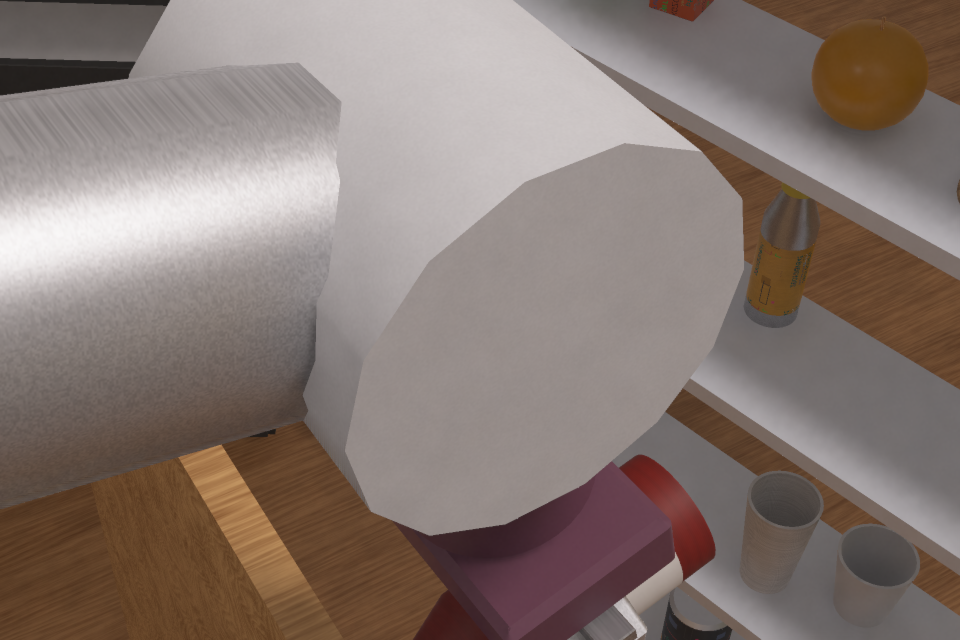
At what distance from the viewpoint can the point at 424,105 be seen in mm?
278

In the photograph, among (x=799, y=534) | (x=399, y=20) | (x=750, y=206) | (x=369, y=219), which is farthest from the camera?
(x=750, y=206)

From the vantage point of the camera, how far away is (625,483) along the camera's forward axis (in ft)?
1.344

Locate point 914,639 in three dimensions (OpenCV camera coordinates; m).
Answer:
(0.410, 0.301, 1.309)

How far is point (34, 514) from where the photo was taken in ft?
5.656

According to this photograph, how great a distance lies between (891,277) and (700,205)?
6.227ft

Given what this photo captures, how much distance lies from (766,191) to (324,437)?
202.9 centimetres

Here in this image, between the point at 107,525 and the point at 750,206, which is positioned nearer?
the point at 107,525

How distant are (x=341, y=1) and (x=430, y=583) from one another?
4.650 feet

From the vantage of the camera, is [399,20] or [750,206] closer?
[399,20]

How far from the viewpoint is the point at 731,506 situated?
4.659ft

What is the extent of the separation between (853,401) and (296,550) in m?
0.777

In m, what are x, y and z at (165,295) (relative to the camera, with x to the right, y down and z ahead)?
(-0.058, -0.005, 0.255)

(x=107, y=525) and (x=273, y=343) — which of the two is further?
(x=107, y=525)

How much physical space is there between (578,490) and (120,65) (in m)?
0.997

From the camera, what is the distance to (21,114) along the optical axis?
0.855 ft

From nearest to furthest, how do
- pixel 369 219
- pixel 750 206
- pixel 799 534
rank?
pixel 369 219 → pixel 799 534 → pixel 750 206

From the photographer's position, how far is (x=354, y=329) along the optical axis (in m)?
0.267

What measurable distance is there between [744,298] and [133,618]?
0.608 metres

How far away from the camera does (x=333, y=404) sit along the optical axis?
27.7cm

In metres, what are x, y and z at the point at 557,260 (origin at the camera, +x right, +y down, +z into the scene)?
(0.016, -0.012, 0.279)

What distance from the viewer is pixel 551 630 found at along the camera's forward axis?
39.5 cm

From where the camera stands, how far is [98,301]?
24.9 centimetres
